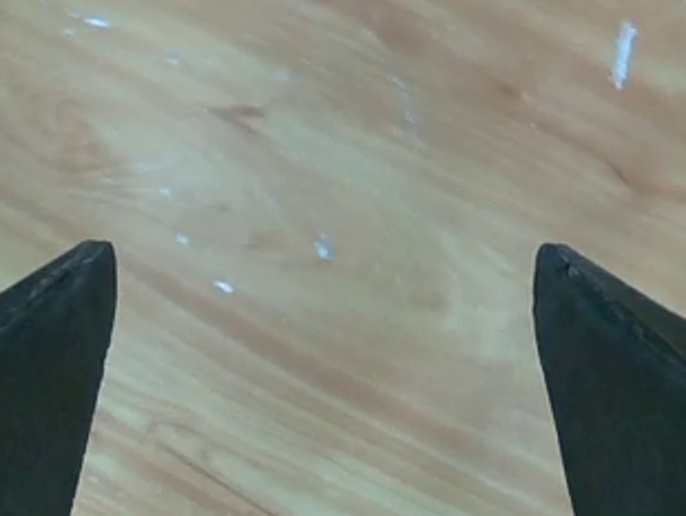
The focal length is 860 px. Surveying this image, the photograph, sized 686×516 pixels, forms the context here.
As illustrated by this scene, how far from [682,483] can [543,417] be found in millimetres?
261

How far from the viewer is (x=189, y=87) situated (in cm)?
35.6

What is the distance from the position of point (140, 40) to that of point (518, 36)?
0.521 ft

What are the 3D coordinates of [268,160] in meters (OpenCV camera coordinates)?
(-0.031, -0.041, 0.353)

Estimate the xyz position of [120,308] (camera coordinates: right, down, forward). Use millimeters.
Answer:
(-92, 20, 359)

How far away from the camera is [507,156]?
1.135ft

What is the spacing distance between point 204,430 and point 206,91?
0.453 ft

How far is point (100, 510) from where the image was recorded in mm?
360

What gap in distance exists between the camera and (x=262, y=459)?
355 mm

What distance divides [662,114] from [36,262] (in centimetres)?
26.4

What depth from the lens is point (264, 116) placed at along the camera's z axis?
0.35 m

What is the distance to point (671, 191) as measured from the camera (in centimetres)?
34.1

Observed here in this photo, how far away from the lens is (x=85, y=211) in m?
0.36

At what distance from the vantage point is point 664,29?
1.116 ft

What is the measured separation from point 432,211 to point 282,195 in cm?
6.2

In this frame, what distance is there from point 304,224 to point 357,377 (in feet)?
0.21

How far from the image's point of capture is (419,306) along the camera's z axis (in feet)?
1.15

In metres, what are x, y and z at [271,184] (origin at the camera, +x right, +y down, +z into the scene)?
(-0.030, -0.031, 0.353)
